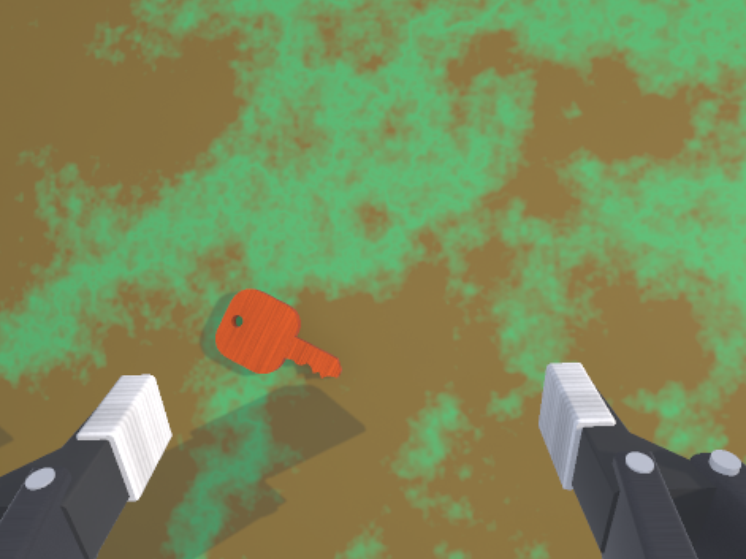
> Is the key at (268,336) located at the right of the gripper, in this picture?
Nope
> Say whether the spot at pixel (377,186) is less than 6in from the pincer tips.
Yep
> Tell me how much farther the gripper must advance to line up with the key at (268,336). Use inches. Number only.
1.6
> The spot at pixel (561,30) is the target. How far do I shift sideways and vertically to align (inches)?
right 2.6 and up 3.2
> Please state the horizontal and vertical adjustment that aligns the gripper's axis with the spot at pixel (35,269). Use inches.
left 4.5 and up 0.2
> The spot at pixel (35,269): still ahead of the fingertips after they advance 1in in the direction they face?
Yep
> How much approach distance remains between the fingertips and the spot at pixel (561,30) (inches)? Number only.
3.3
